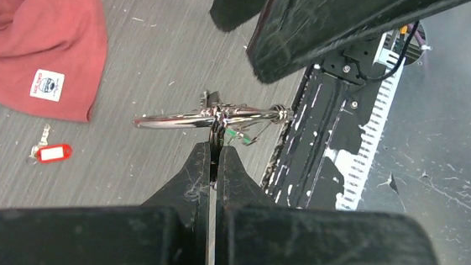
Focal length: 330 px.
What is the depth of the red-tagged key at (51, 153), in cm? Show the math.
Actual span ≈ 4.9 cm
Edges: (36, 156), (71, 151)
Span in pixels = √((71 - 36)² + (156 - 151)²) = 35 px
Depth = focal length × actual span / span in pixels = 330 × 4.9 / 35 = 46.2 cm
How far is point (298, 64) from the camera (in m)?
0.10
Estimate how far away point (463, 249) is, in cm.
45.4
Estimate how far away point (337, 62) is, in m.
0.49
